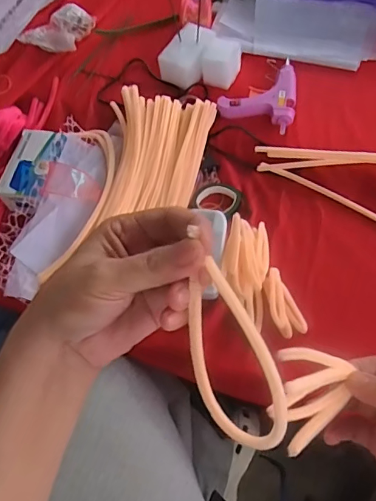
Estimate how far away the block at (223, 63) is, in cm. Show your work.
Opposite edges: (221, 37), (221, 89)
Real span ≈ 7.6 cm
Span in pixels = 89 - 37 = 52 px
Focal length ≈ 460 px
Depth = focal length * real span / span in pixels = 460 * 7.6 / 52 = 67.2 cm
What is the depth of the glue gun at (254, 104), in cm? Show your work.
Opposite edges: (216, 102), (296, 102)
Real span ≈ 11.4 cm
Span in pixels = 296 - 216 = 80 px
Depth = focal length * real span / span in pixels = 460 * 11.4 / 80 = 65.5 cm
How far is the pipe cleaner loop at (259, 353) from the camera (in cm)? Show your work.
Opposite edges: (205, 258), (276, 446)
Real span ≈ 11.6 cm
Span in pixels = sqrt((276 - 205)^2 + (446 - 258)^2) = 201 px
Depth = focal length * real span / span in pixels = 460 * 11.6 / 201 = 26.5 cm
